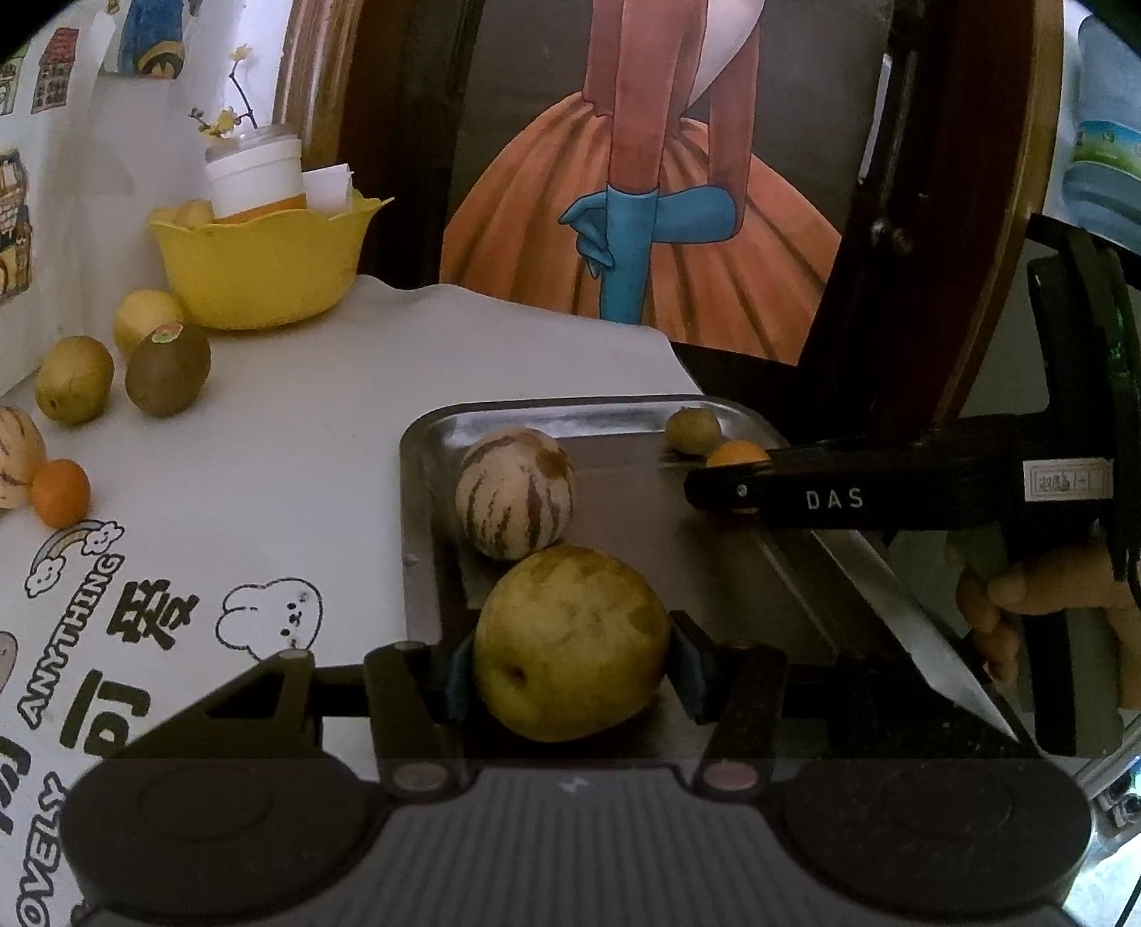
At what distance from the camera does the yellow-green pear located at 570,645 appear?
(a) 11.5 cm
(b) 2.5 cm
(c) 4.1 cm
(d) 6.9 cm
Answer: a
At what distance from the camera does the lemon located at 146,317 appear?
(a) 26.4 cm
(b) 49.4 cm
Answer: a
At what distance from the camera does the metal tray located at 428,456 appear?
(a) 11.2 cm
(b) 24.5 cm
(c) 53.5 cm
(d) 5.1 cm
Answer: b
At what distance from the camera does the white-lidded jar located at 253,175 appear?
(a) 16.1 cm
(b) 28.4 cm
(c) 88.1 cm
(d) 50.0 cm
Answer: b
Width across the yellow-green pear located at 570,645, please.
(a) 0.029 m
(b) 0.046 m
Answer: b
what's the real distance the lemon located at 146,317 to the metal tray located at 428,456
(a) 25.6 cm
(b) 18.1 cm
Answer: a
